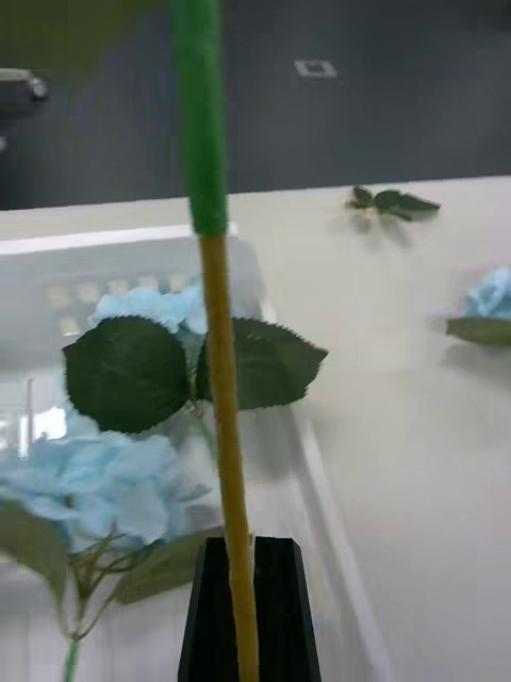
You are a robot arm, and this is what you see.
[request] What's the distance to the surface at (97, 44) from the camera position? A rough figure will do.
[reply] about 2.1 m
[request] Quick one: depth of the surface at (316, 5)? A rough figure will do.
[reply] about 2.7 m
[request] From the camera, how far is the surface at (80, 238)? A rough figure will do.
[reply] about 0.3 m
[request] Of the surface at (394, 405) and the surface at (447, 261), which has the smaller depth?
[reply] the surface at (394, 405)
